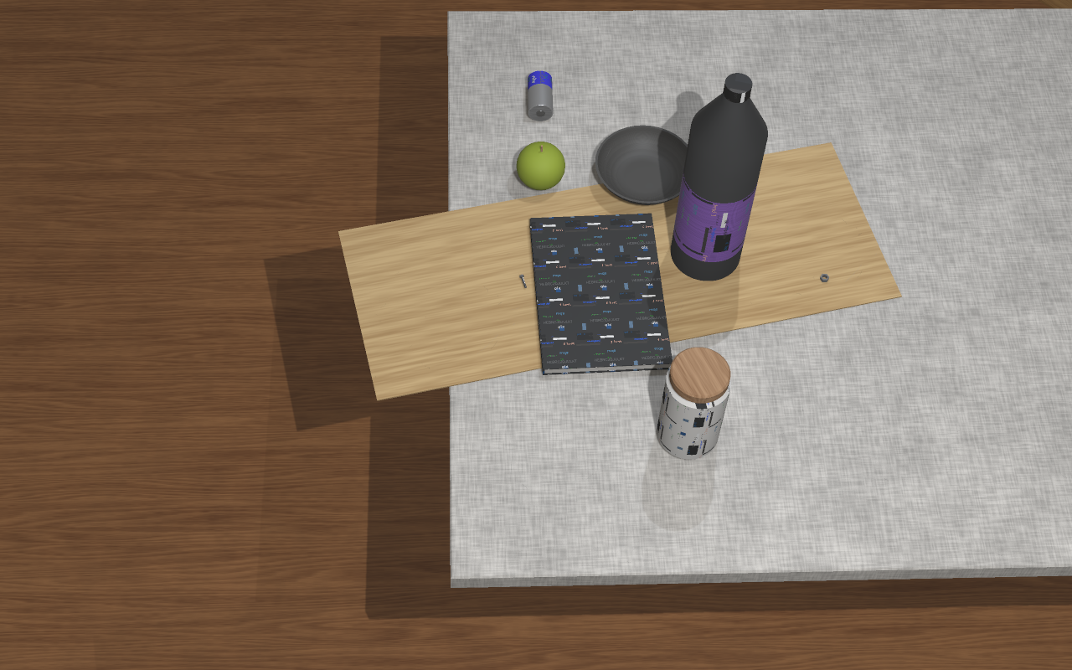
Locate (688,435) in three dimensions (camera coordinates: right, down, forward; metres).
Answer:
(0.170, 0.112, 1.775)

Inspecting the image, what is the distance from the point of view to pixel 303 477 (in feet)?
8.90

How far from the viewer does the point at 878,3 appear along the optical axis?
338.4 cm

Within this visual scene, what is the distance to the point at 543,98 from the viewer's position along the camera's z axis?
82.04 inches

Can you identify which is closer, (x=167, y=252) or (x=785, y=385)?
(x=785, y=385)

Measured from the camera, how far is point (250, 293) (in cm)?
292.2

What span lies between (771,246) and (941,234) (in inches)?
8.72

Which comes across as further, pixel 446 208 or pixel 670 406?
pixel 446 208

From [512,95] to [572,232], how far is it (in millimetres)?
252

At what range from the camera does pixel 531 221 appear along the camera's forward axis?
6.538 ft

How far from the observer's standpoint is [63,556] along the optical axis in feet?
8.59

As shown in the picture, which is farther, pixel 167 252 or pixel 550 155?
pixel 167 252

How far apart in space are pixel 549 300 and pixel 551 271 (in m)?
0.04

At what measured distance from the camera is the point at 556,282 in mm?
1941

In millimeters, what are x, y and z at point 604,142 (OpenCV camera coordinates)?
(88, -248, 2045)

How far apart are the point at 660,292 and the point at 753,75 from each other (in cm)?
40.3

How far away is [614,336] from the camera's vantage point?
1.90 meters
